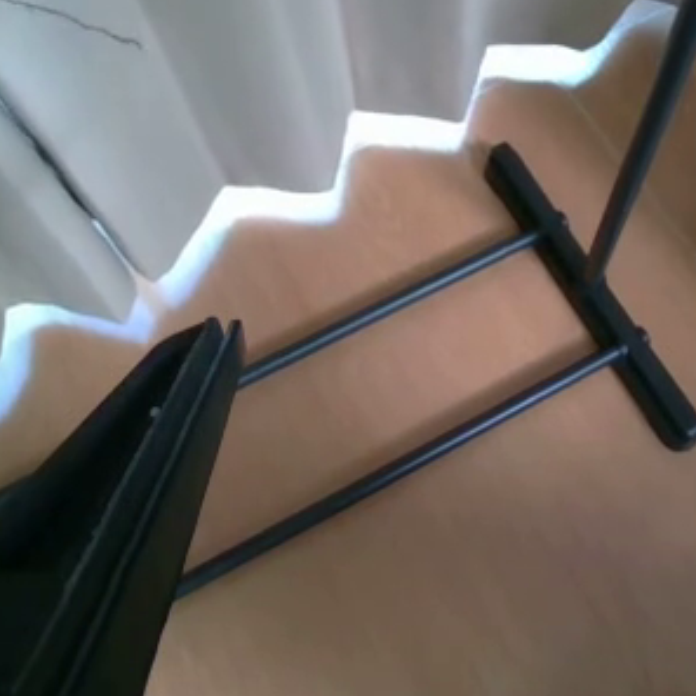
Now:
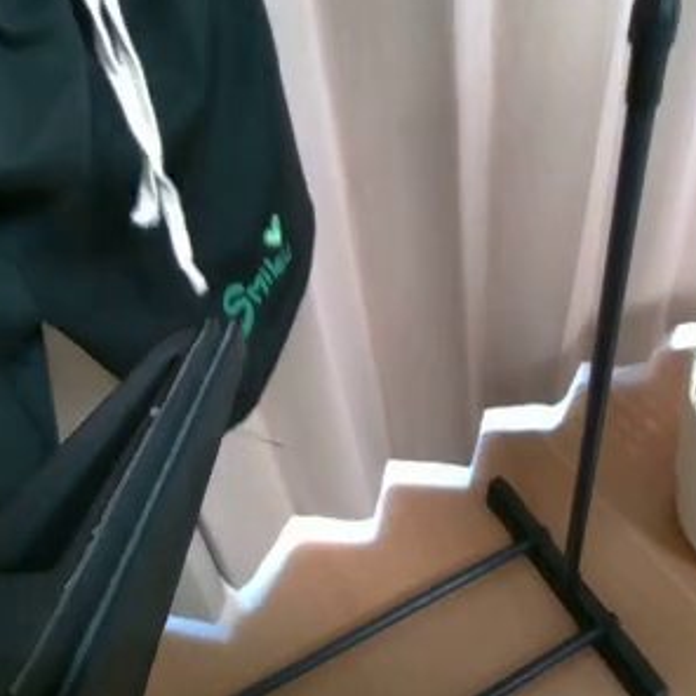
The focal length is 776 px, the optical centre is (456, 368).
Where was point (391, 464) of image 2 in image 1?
[356, 118]
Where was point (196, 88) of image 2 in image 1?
out of view
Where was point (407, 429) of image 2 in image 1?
[378, 70]
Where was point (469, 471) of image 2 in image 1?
[460, 130]
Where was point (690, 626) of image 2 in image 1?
out of view
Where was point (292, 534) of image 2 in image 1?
[226, 209]
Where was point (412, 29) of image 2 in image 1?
out of view
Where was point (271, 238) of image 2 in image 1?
out of view
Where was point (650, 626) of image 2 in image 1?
[686, 345]
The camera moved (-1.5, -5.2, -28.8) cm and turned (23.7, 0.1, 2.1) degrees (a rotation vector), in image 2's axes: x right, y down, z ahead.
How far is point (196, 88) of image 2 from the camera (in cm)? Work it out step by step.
In image 1: out of view, so can't triangulate
Depth ~ 52.3 cm
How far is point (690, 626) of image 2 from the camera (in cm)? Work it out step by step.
In image 1: out of view, so can't triangulate
Depth ~ 107.5 cm
